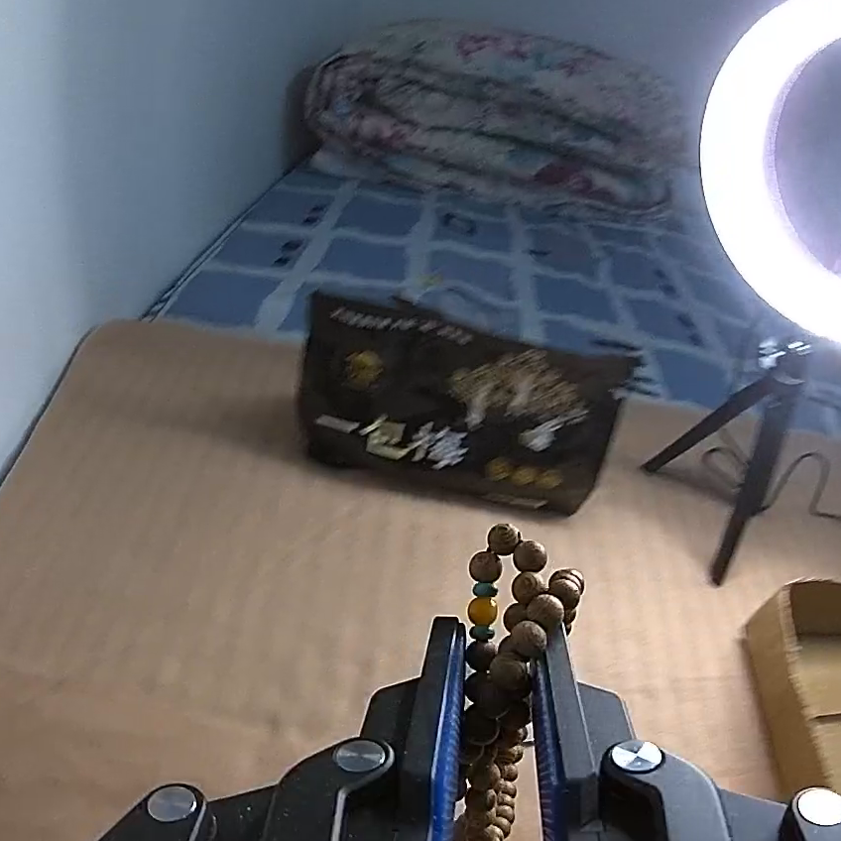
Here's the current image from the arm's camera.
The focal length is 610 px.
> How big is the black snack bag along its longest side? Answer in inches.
9.2 inches
